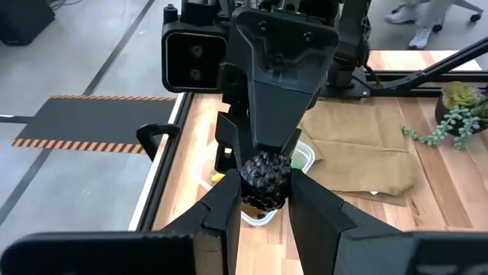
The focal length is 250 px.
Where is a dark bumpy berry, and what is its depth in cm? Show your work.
Position in the image: (267, 169)
Opposite edges: (264, 210), (266, 153)
Span in pixels = √((266 - 264)² + (210 - 153)²) = 57 px
Physical span ≈ 2.4 cm
Distance from the camera = focal length × physical span / span in pixels = 250 × 2.4 / 57 = 10.5 cm
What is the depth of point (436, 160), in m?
0.475
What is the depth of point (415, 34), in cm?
204.2
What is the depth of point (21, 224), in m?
1.383
